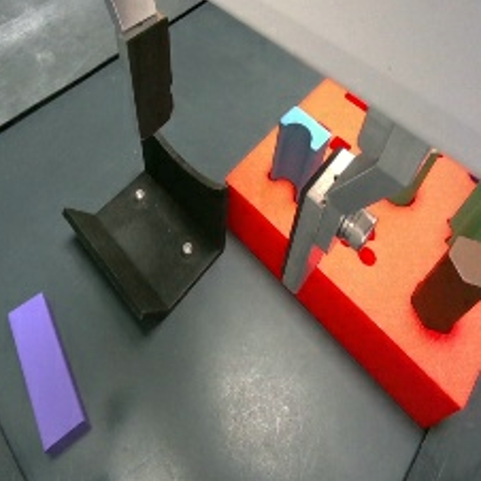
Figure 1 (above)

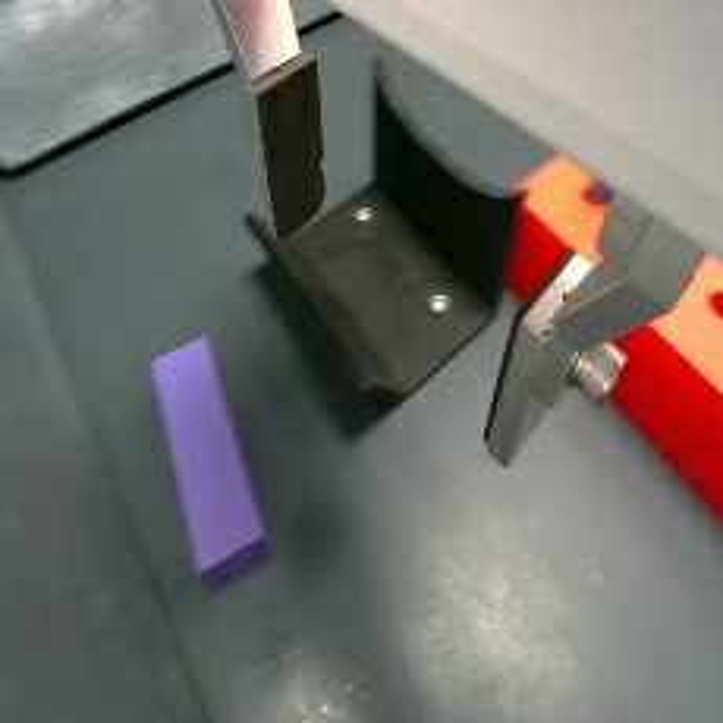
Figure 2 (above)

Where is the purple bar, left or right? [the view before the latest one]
left
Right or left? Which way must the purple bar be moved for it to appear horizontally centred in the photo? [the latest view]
right
